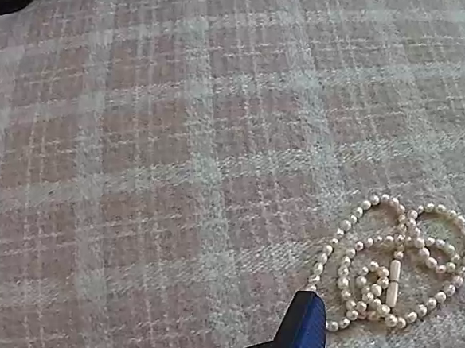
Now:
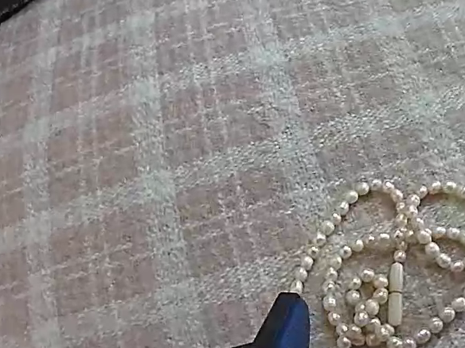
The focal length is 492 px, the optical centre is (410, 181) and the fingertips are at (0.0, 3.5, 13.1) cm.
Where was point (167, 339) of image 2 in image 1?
[206, 297]
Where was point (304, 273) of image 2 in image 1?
[324, 257]
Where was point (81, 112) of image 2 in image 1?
[138, 94]
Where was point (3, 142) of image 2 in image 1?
[56, 105]
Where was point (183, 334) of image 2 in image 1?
[221, 294]
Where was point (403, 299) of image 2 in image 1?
[398, 287]
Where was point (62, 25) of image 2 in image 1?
[118, 10]
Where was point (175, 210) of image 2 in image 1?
[221, 193]
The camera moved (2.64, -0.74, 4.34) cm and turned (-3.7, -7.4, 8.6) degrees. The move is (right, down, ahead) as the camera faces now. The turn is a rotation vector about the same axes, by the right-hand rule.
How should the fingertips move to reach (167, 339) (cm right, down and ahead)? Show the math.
Match in image 1: (206, 297)
Lens distortion: too large to triangulate
Depth by eye ~ 12.5 cm
Right of the camera ~ -7.0 cm
Down from the camera ~ 4.6 cm
From the fingertips = (right, down, depth) - fingertips = (-7.0, 4.6, 12.5) - (0.0, 3.5, 13.1) = (-7.0, 1.1, -0.6) cm
Between the fingers? no
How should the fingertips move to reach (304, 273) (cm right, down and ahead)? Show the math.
Match in image 1: (324, 257)
Lens distortion: small
Without the rotation = (324, 257) rotated by (3.7, 7.4, -8.6) degrees = (398, 231)
Parallax in x = 398 - 304 = 94 px
Pixels from centre = 398 - 410 = -12 px
Depth = (focal length * move right - pixels from centre * move ahead) / parallax = (492 * 2.64 - (-12) * 4.34) / 94 = (1298.88 - (-52.08)) / 94 = 1350.96 / 94 = 14.4 cm
Right of the camera = (x - centre x) * depth / focal length = (304 - 410) * 14.4 / 492 = -3.1 cm
Down from the camera = (y - centre y) * depth / focal length = (273 - 181) * 14.4 / 492 = 2.7 cm
From the fingertips = (right, down, depth) - fingertips = (-3.1, 2.7, 14.4) - (0.0, 3.5, 13.1) = (-3.1, -0.8, 1.3) cm
Between the fingers? no
